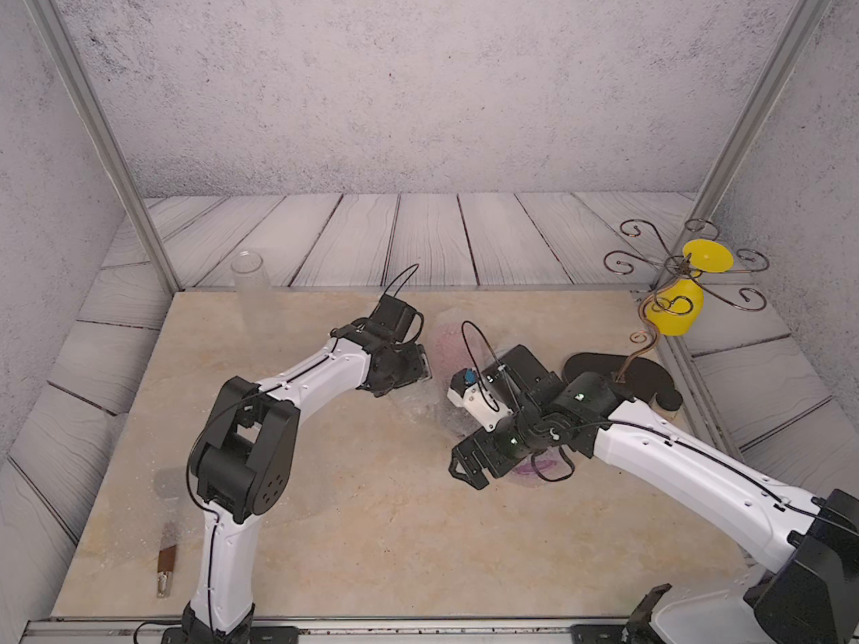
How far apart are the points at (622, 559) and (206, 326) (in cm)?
94.9
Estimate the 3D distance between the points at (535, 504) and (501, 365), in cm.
39.8
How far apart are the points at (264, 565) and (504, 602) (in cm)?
38.6
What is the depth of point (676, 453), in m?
0.489
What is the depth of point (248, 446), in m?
0.565
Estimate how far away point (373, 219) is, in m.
1.130
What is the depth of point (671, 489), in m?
0.493
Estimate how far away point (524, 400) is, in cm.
59.9
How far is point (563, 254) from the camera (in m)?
1.206
